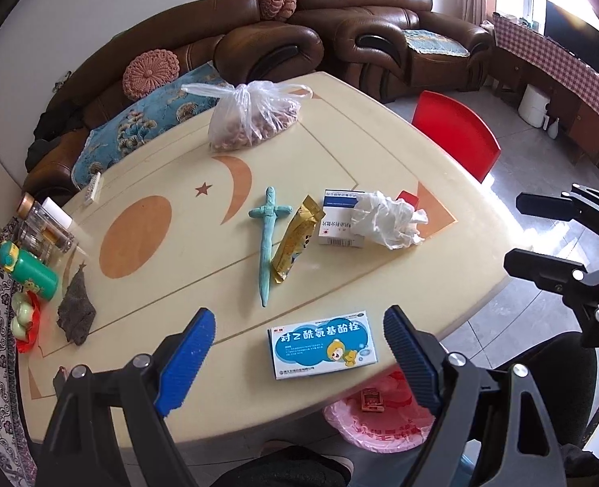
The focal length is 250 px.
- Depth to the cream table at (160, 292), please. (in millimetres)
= 344
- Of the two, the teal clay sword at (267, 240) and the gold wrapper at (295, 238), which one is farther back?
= teal clay sword
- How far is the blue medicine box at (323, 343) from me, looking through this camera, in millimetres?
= 252
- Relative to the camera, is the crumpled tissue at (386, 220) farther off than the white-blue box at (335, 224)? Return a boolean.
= false
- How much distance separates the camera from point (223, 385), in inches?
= 10.3
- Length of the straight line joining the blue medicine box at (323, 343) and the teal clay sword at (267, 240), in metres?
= 0.162
